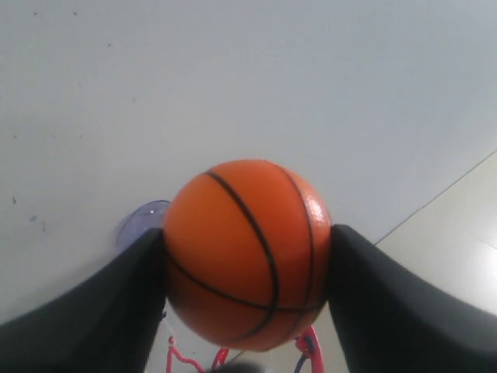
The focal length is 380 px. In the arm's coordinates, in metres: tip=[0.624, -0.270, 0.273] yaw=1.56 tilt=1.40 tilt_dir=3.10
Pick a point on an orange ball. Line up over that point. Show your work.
Orange ball: at (246, 252)
Spot straight below the gripper: (252, 271)
Offset right in the picture: about -0.005 m
Offset up in the picture: about -0.009 m (as if seen from straight overhead; perspective puts the point's pixel above the landing spot)
Picture right, in the arm's axes = (cos(yaw), sin(yaw)) = (cos(1.56), sin(1.56)) = (0.011, 1.000)
Picture up, in the arm's axes = (-sin(yaw), cos(yaw)) = (-1.000, 0.011)
Move = offset right * picture right + offset up * picture up = -0.005 * (0.011, 1.000) + (-0.009) * (-1.000, 0.011) = (0.009, -0.005) m
Goal = tip + move = (0.624, -0.270) + (0.009, -0.005) = (0.633, -0.275) m
Distance to move = sqrt(0.009^2 + (-0.005)^2) = 0.010 m
Lined up before the move (within 0.02 m)? 0.010 < 0.02, so yes
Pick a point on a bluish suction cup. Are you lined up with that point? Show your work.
Bluish suction cup: at (138, 226)
Spot straight below the gripper: (252, 271)
Offset right in the picture: about -0.051 m
Offset up in the picture: about 0.076 m
Picture right, in the arm's axes = (cos(yaw), sin(yaw)) = (cos(1.56), sin(1.56)) = (0.011, 1.000)
Picture up, in the arm's axes = (-sin(yaw), cos(yaw)) = (-1.000, 0.011)
Move = offset right * picture right + offset up * picture up = -0.051 * (0.011, 1.000) + 0.076 * (-1.000, 0.011) = (-0.077, -0.050) m
Goal = tip + move = (0.624, -0.270) + (-0.077, -0.050) = (0.547, -0.320) m
Distance to move = sqrt((-0.077)^2 + (-0.050)^2) = 0.092 m
Lined up (within 0.02 m)? 0.092 >= 0.02, so no
